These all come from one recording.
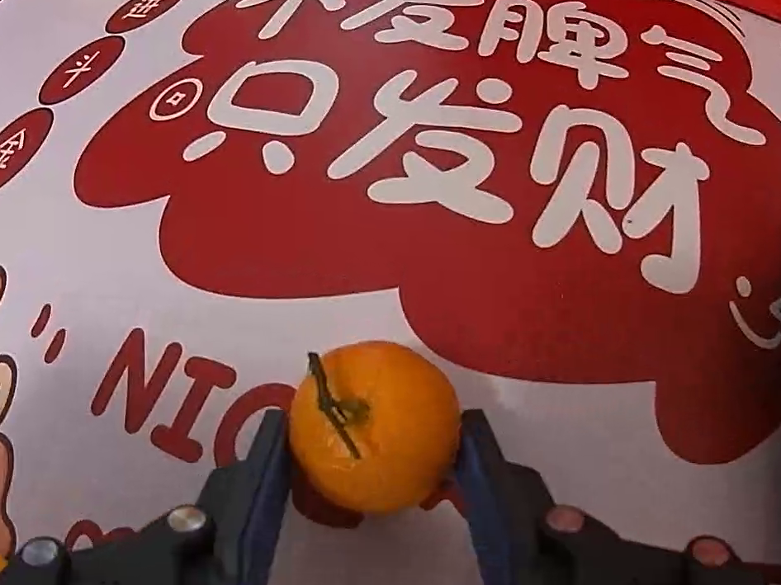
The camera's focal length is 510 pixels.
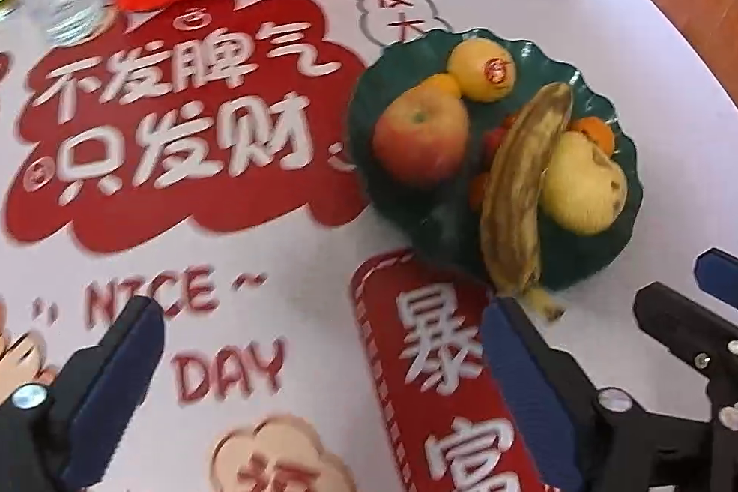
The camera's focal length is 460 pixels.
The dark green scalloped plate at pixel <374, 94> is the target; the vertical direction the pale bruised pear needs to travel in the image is up.
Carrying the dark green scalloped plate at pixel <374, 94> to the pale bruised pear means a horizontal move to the right in the frame.
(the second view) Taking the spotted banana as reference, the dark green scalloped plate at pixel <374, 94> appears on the left side in the photo.
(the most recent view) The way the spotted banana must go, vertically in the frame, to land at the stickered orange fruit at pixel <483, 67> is up.
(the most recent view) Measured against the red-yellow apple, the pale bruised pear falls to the right in the image.
